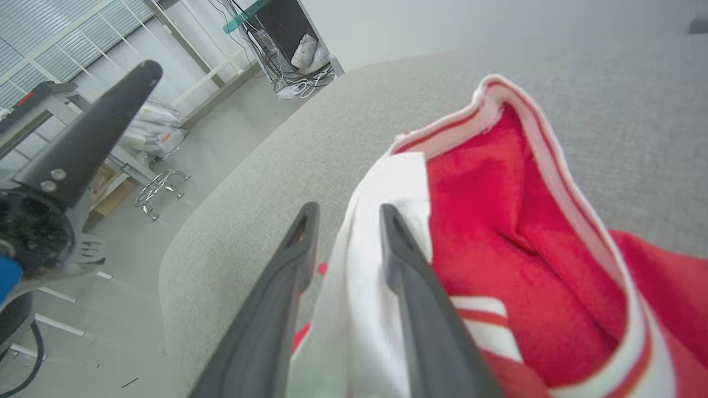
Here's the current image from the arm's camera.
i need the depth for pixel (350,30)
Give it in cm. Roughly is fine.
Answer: ~90 cm
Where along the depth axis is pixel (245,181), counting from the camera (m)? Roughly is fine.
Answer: ~0.34 m
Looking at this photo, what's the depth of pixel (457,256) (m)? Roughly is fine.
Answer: ~0.14 m
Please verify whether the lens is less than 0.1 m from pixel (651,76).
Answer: No
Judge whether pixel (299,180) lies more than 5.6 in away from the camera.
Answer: Yes
